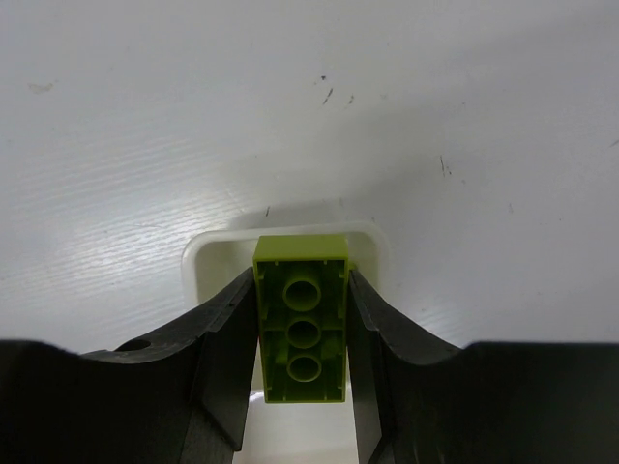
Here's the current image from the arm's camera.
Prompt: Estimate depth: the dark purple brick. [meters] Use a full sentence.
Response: I can't spot any dark purple brick.

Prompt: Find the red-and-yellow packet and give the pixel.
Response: I can't see the red-and-yellow packet here.

